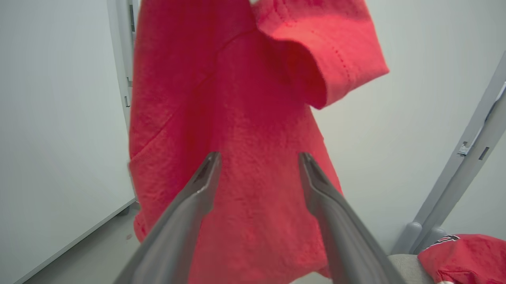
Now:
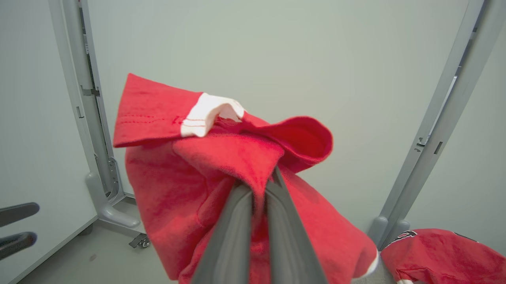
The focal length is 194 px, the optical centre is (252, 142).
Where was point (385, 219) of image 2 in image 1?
[419, 225]
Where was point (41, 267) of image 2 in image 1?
[82, 242]
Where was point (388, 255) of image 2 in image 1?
[427, 258]
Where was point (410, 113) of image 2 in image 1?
[455, 115]
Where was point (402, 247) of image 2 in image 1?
[444, 250]
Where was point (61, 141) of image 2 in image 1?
[109, 127]
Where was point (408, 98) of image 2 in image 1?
[454, 100]
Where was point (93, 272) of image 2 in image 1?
[128, 250]
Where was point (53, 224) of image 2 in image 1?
[97, 202]
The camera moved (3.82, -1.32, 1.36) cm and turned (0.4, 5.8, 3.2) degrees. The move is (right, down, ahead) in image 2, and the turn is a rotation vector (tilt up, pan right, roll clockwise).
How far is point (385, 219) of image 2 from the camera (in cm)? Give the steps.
Same point in image 1: (419, 225)
Lens distortion: too large to triangulate
Estimated depth ≈ 58.2 cm
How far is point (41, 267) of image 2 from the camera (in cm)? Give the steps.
Same point in image 1: (82, 242)
Lens distortion: too large to triangulate
Estimated depth ≈ 56.1 cm
